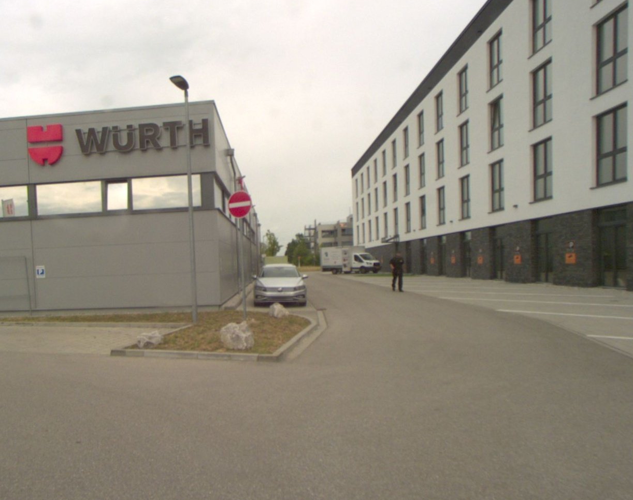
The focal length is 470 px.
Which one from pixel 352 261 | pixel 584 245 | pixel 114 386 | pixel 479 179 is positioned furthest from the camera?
pixel 352 261

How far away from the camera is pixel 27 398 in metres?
5.47

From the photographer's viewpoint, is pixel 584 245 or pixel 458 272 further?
pixel 458 272

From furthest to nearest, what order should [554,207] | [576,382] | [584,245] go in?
[554,207]
[584,245]
[576,382]

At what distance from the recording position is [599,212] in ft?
62.6

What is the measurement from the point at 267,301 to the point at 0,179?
32.1 ft

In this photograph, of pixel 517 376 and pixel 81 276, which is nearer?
pixel 517 376

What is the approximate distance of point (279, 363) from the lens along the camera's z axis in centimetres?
742

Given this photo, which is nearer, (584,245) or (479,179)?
(584,245)

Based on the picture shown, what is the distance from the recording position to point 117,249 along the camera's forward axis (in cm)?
1436

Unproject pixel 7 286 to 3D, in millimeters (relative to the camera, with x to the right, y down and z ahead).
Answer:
(-10352, 1165, 14017)

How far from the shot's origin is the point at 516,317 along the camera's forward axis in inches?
526

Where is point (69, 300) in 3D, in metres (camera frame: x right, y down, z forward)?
(-8.18, 1.63, 14.20)

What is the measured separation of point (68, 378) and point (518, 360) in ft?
22.6

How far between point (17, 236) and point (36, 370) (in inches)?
362

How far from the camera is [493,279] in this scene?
27.6 meters

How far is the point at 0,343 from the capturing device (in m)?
9.48

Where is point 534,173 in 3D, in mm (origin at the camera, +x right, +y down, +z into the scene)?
(9198, -3259, 23678)

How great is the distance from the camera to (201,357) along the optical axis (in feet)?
24.2

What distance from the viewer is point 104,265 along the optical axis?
14.3 meters

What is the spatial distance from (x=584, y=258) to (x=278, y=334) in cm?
1448

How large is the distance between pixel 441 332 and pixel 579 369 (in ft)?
12.9

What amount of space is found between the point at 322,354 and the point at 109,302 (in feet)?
29.3
